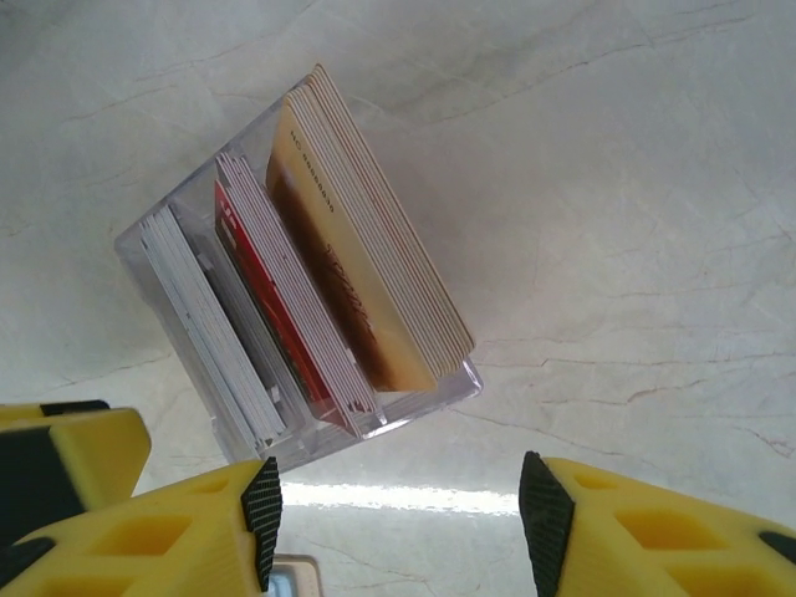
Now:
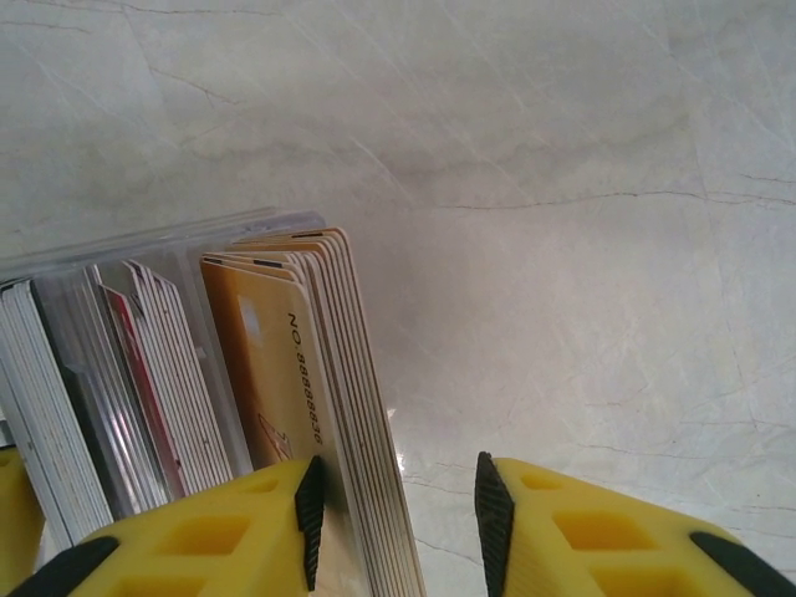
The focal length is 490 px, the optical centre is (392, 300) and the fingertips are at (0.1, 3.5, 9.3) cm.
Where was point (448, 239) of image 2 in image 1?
[441, 147]
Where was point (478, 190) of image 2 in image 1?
[454, 102]
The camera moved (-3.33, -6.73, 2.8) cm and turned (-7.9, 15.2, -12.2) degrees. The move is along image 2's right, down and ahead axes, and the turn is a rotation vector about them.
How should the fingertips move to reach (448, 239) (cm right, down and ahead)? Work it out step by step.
In image 1: (441, 147)
Lens distortion: small
With the camera's turn undone = (441, 147) rotated by (7.9, -15.2, 12.2) degrees = (351, 70)
Shift in y = 70 − 239 = -169 px
Pixels from centre = 70 − 300 = -230 px
Depth = (focal length × move down − pixels from centre × move ahead) / shift = (490 × (-6.73) − (-230) × 2.8) / (-169) = (-3297.7 − (-644)) / (-169) = -2653.7 / (-169) = 15.7 cm
Right of the camera = (x − centre x) × depth / focal length = (448 − 392) × 15.7 / 490 = 1.8 cm
Down from the camera = (y − centre y) × depth / focal length = (239 − 300) × 15.7 / 490 = -2.0 cm
Offset = (right, down, depth) − fingertips = (1.8, -2.0, 15.7) − (0.1, 3.5, 9.3) = (1.7, -5.5, 6.4) cm
Between the fingers? no
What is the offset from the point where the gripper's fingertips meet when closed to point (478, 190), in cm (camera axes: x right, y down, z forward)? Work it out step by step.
In image 1: (454, 102)
Lens distortion: small
With the camera's turn undone = (454, 102) rotated by (7.9, -15.2, 12.2) degrees = (374, 26)
Shift in y = 26 − 190 = -164 px
Pixels from centre = 26 − 300 = -274 px
Depth = (focal length × move down − pixels from centre × move ahead) / shift = (490 × (-6.73) − (-274) × 2.8) / (-164) = (-3297.7 − (-767.2)) / (-164) = -2530.5 / (-164) = 15.4 cm
Right of the camera = (x − centre x) × depth / focal length = (478 − 392) × 15.4 / 490 = 2.7 cm
Down from the camera = (y − centre y) × depth / focal length = (190 − 300) × 15.4 / 490 = -3.5 cm
Offset = (right, down, depth) − fingertips = (2.7, -3.5, 15.4) − (0.1, 3.5, 9.3) = (2.6, -7.0, 6.1) cm
Between the fingers? no
